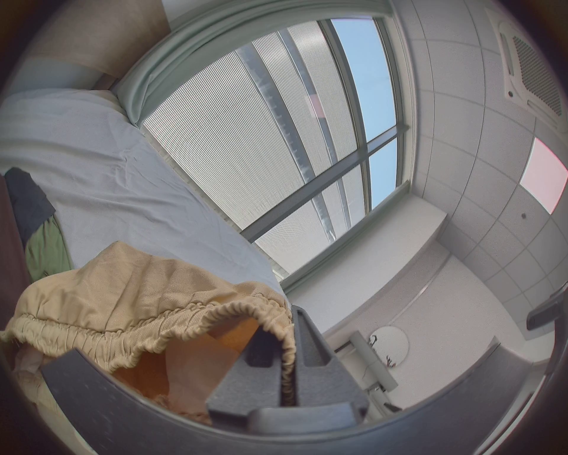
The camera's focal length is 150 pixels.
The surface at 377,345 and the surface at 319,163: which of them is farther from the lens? the surface at 377,345
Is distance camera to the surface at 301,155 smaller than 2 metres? yes
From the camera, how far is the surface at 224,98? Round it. approx. 0.8 metres
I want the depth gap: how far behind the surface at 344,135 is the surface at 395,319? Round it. approx. 0.4 metres
